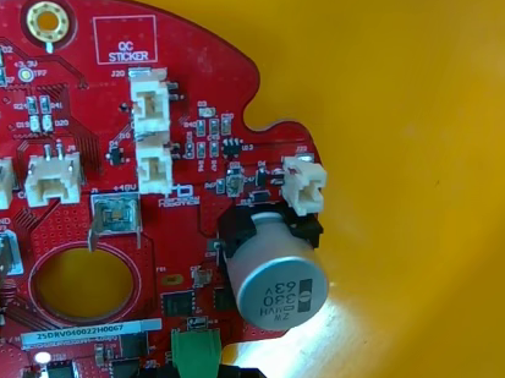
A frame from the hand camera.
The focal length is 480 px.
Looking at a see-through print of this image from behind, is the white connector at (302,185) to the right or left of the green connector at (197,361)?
Left.
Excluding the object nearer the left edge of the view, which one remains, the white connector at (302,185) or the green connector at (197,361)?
The white connector.
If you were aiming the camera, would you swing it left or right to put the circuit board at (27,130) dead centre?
Left.
